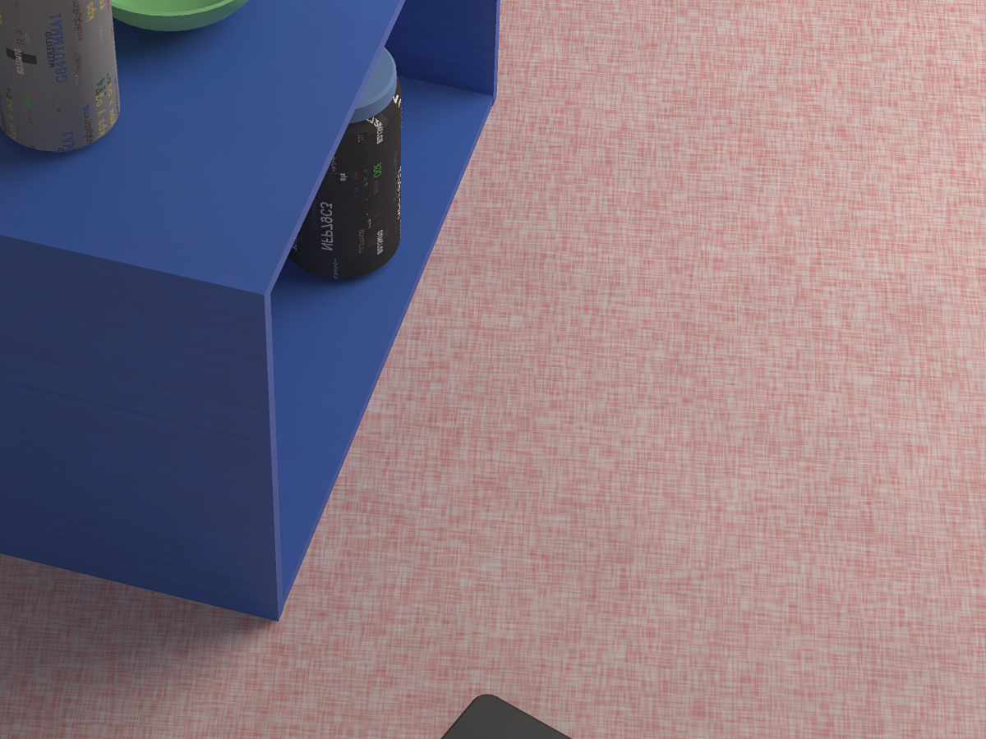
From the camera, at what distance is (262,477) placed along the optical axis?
5.456 ft

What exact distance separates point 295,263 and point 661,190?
0.253 metres

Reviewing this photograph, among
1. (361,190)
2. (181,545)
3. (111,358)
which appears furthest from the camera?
(361,190)

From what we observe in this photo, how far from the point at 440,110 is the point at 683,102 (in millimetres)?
166

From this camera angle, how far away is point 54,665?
1.732m

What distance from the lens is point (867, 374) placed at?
189.8cm

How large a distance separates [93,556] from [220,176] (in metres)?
0.274

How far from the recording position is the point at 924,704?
5.675 ft

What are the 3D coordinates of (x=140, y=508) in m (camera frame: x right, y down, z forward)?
(-0.198, 0.079, 1.715)

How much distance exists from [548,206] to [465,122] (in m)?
0.088

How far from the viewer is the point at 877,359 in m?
1.907

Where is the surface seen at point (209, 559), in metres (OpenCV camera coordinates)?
(-0.162, 0.108, 1.732)

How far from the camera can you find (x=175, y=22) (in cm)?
165.0

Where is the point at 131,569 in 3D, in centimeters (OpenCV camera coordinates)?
(-20.9, 11.6, 176.0)

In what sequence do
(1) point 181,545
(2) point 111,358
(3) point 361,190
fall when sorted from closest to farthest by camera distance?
(2) point 111,358
(1) point 181,545
(3) point 361,190

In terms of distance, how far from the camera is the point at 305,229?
189.6 centimetres

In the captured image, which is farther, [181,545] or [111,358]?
[181,545]

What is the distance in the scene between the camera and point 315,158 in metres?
1.620

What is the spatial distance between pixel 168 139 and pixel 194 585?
27.9 centimetres

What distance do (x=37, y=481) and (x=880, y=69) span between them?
27.26 inches

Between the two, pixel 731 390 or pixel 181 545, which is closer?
pixel 181 545

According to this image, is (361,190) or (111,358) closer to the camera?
(111,358)

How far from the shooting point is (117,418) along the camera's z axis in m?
1.661
